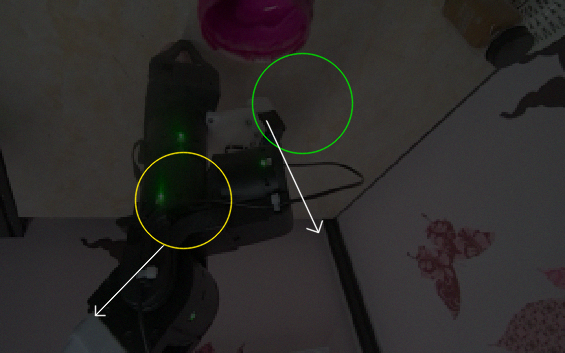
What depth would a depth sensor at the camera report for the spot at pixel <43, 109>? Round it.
Looks like 0.40 m.
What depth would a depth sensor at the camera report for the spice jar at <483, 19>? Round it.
That's 0.37 m.
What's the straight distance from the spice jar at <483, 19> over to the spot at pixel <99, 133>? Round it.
approx 0.50 m
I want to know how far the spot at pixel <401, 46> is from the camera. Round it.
Roughly 0.46 m.
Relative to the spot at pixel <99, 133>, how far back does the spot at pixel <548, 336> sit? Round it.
About 0.07 m further away.
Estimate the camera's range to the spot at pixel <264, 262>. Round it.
I'd say 0.83 m.
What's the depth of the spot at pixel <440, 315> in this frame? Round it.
About 0.69 m from the camera.
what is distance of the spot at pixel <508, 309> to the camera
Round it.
0.58 m or so.
